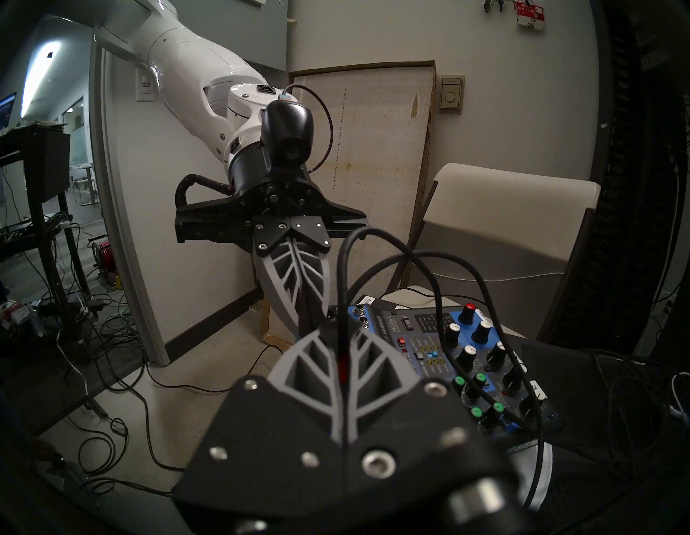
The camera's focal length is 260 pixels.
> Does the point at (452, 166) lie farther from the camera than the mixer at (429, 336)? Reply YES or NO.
YES.
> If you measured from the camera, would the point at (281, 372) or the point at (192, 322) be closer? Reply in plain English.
Looking at the point at (281, 372) and the point at (192, 322), the camera sits closer to the point at (281, 372).
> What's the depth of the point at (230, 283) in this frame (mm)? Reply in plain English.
The camera is separated from the point at (230, 283) by 1355 mm.
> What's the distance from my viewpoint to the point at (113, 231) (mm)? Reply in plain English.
As far as I can tell, the point at (113, 231) is 809 mm from the camera.
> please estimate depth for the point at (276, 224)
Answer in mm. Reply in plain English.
The point at (276, 224) appears at a camera distance of 177 mm.
